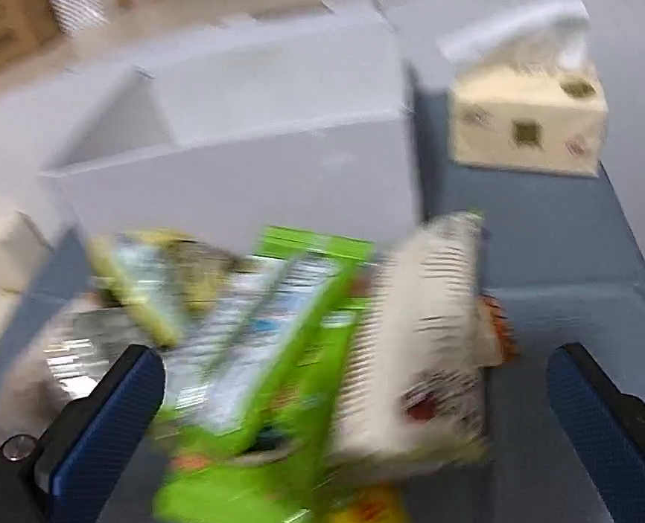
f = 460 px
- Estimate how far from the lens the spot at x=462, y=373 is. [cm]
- The depth is 18.7 centimeters.
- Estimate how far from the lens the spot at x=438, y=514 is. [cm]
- The depth is 21.4 centimeters.
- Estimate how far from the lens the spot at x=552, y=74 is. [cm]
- The depth is 32.7 centimeters.
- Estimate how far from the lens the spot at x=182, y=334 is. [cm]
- The depth is 26.2 centimeters.
